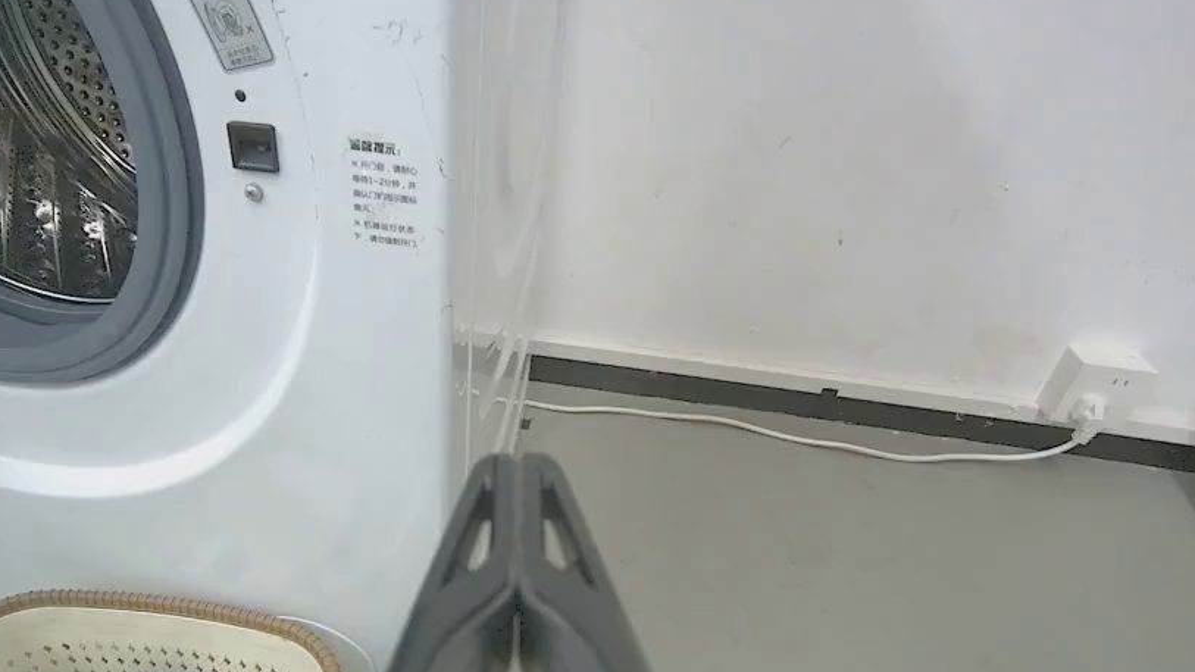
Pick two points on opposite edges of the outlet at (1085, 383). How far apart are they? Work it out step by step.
True size ≈ 11.8 cm
Edges: (1048, 379), (1153, 392)
Apparent size = √((1153 − 1048)² + (392 − 379)²) = 106 px
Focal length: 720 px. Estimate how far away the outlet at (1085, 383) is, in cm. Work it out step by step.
Depth = focal length × true size ÷ apparent size = 720 × 11.8 ÷ 106 = 80.2 cm
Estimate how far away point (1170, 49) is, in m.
0.650
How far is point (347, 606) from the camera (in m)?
0.504
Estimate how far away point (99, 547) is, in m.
0.517
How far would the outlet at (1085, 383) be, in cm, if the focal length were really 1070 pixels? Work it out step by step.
Depth = focal length × true size ÷ apparent size = 1070 × 11.8 ÷ 106 = 119.1 cm
